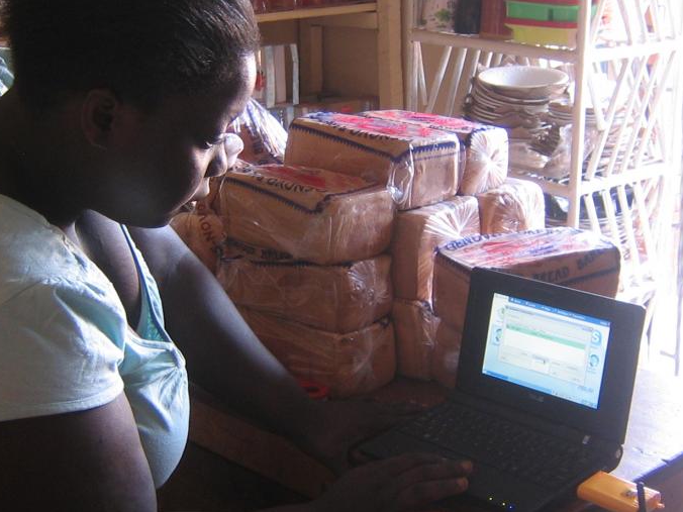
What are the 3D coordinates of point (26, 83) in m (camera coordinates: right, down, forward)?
(-0.26, -0.14, 0.91)

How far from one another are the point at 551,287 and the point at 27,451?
0.60 metres

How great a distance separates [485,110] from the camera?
8.90ft

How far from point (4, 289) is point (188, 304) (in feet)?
1.68

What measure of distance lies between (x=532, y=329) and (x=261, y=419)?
35 centimetres

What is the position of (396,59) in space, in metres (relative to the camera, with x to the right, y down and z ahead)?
(0.16, -0.59, 3.31)

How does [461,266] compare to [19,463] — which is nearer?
[19,463]

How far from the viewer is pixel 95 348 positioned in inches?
34.4

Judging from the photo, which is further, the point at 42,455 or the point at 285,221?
the point at 285,221

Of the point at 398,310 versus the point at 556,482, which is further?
the point at 398,310

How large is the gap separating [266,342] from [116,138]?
2.05 ft

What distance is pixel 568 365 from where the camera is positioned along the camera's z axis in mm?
1199

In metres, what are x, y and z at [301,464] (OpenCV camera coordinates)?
(-0.05, 0.25, 1.31)

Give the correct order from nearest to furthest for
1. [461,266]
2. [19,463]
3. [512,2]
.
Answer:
[19,463] < [461,266] < [512,2]

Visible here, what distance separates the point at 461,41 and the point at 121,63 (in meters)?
2.00

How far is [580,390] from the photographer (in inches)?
47.0

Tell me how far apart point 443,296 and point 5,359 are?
68 cm

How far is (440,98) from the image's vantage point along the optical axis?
327 cm

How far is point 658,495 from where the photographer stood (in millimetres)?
1067

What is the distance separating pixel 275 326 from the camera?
4.83 feet

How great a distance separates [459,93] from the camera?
10.7 feet

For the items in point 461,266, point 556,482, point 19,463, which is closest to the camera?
point 19,463

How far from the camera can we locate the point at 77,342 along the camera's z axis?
86cm
